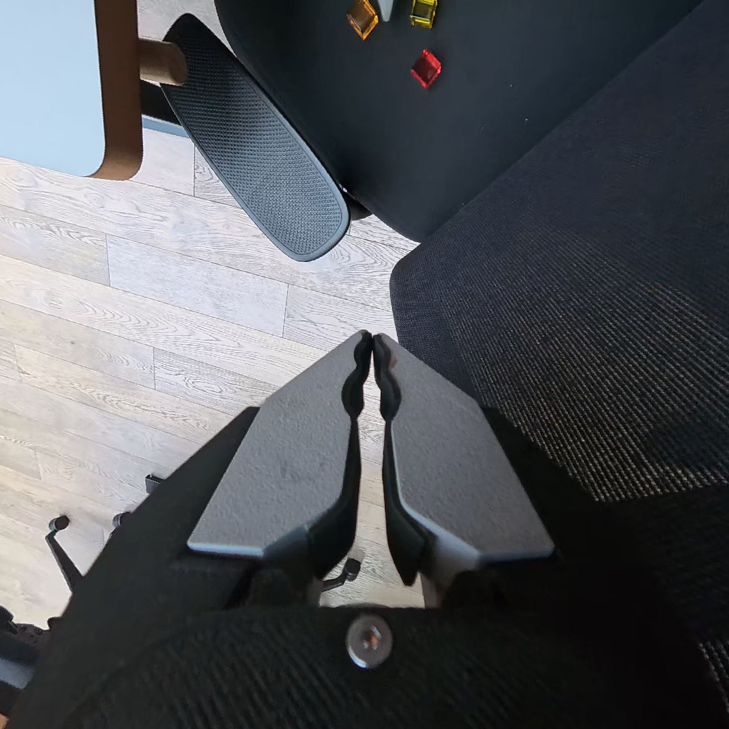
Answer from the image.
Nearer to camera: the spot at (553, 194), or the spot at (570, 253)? spot at (570, 253)
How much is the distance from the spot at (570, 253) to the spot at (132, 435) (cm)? 165.9
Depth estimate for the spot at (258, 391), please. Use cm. 126.1
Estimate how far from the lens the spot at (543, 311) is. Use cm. 18.3
